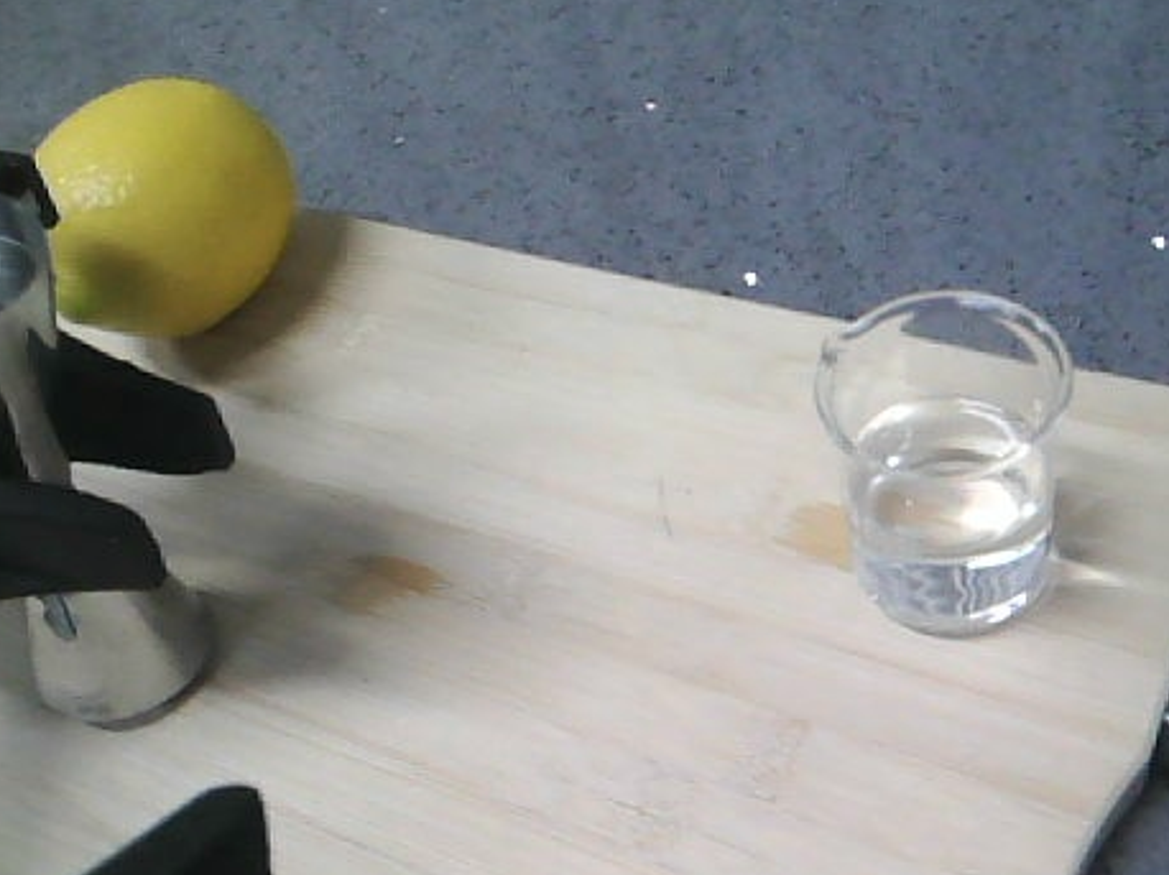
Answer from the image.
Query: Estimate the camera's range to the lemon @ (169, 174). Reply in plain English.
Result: The lemon @ (169, 174) sits 33.0 cm from the camera.
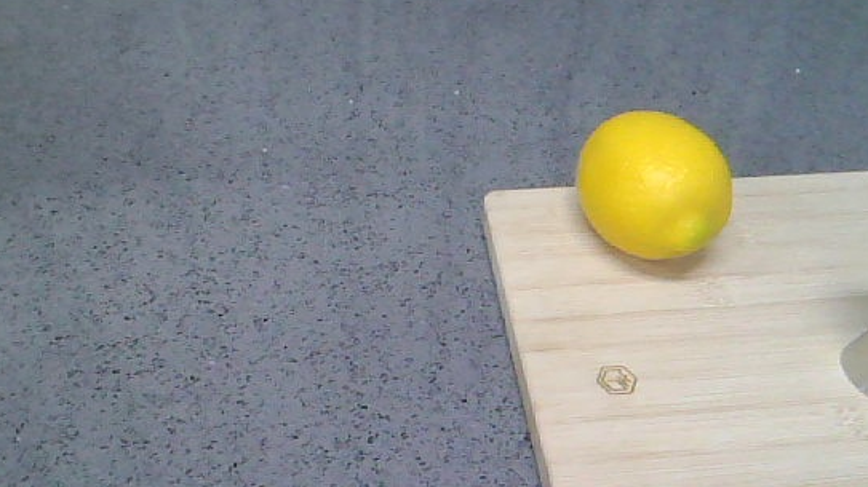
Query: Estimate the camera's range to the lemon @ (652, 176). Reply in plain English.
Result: The lemon @ (652, 176) sits 35.8 cm from the camera.
